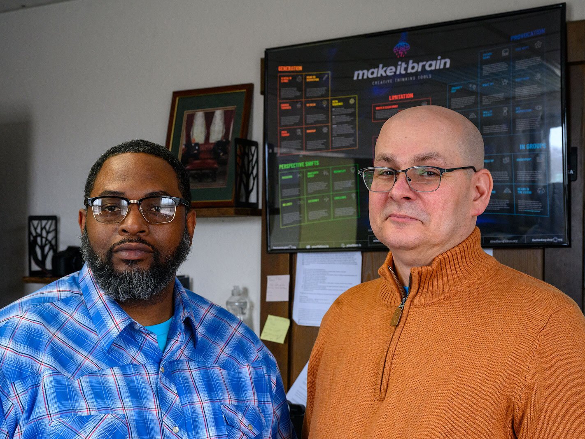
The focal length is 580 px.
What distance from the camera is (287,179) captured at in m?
2.51

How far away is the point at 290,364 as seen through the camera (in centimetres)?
252

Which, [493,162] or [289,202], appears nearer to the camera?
[493,162]

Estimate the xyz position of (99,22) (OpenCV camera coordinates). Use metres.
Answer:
(-1.02, -1.04, 3.07)

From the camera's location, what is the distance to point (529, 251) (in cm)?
208

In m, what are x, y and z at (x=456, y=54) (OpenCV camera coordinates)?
(0.62, -0.63, 2.20)

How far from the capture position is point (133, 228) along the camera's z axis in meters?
1.30

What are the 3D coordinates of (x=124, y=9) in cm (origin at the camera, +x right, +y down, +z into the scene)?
(-87, -109, 301)

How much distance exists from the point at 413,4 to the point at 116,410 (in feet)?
6.32

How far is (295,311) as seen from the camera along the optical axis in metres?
2.52

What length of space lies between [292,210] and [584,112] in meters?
1.18

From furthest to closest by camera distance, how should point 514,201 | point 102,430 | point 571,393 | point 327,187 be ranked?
point 327,187, point 514,201, point 102,430, point 571,393

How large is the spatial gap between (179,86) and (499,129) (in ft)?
5.08

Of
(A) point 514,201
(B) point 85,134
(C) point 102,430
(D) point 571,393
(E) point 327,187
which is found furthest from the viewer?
(B) point 85,134

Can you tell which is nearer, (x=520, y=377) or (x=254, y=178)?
(x=520, y=377)

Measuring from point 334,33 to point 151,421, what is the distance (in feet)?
6.04

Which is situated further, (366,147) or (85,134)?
(85,134)

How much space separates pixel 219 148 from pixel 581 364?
6.42ft

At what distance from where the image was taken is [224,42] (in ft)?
9.05

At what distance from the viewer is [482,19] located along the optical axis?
2.16 metres

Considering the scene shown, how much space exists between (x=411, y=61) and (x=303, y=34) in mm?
547

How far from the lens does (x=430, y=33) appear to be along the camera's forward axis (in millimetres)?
2260

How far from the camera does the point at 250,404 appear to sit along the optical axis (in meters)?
1.40
